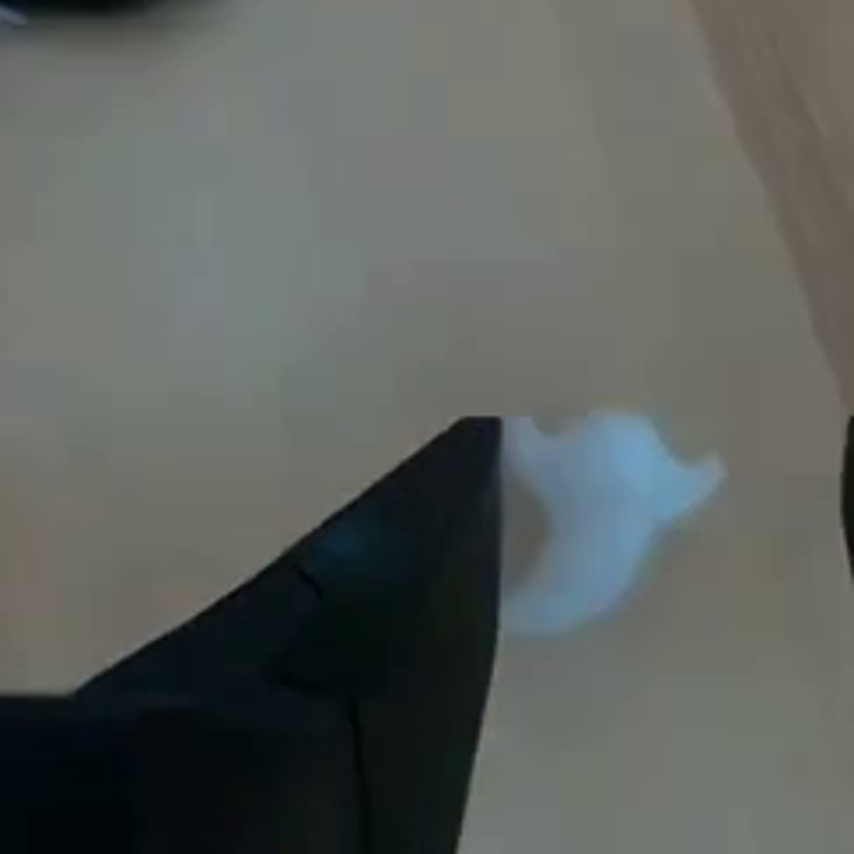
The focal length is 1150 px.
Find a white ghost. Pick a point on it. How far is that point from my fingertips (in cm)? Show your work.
Where the fingertips would meet: at (673, 463), depth ≈ 10.9 cm
White ghost: at (607, 505), depth ≈ 15.2 cm
Forward = object depth - fingertip depth = 15.2 - 10.9 = 4.3 cm
Right of the fingertips ≈ -0.5 cm
Down from the fingertips ≈ 1.3 cm
Straight-line distance = √(forward² + right² + down²) = √(4.3² + (-0.5)² + 1.3²) = 4.5 cm
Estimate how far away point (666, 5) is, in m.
0.16
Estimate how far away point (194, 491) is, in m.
0.15
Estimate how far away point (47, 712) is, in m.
0.04
